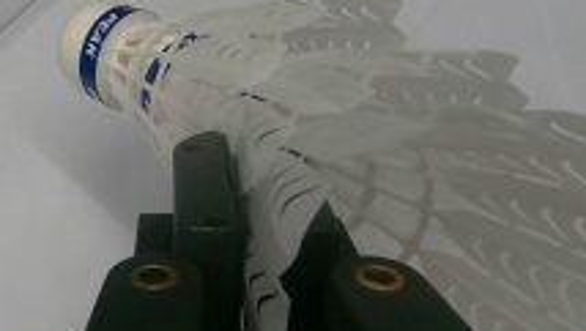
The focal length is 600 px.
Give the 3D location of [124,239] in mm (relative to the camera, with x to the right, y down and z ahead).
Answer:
(-48, 21, 164)

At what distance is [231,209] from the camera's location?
0.085 metres

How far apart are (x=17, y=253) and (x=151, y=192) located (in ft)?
0.141

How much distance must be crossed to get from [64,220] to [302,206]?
10.4cm

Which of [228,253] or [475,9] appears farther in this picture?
[475,9]

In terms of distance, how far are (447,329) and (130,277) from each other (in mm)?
36

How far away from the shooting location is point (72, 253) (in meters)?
0.162

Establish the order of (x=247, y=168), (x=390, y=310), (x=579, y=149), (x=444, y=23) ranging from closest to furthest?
1. (x=390, y=310)
2. (x=247, y=168)
3. (x=579, y=149)
4. (x=444, y=23)

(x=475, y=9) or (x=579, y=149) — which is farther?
(x=475, y=9)

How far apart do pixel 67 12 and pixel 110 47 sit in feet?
0.241

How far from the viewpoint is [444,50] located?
0.617 ft

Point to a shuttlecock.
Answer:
[319,102]

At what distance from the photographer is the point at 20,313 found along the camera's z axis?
6.08 inches

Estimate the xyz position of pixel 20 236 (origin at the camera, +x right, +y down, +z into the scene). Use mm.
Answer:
(-80, 21, 165)

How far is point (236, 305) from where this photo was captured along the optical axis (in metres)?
0.083

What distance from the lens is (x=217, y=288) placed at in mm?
81

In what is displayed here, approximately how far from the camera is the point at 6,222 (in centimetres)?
16.7

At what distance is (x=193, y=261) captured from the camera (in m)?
0.080
